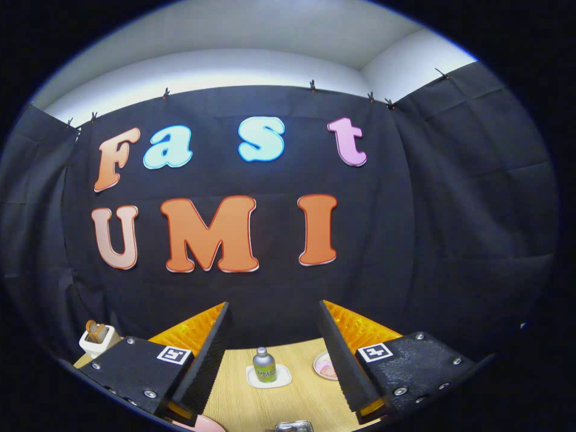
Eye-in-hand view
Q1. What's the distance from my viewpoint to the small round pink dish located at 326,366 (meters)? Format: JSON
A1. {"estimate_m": 0.433}

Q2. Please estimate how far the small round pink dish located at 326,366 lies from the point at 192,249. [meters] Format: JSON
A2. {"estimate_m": 0.659}

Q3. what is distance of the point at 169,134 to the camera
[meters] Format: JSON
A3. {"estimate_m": 0.676}

